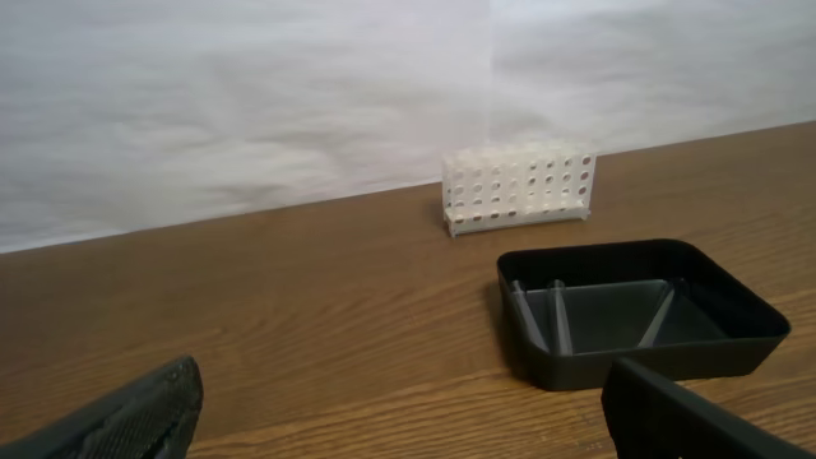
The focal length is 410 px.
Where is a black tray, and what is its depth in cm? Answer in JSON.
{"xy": [635, 300], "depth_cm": 38.4}
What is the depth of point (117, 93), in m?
0.505
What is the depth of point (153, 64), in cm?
49.8
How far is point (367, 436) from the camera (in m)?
0.283
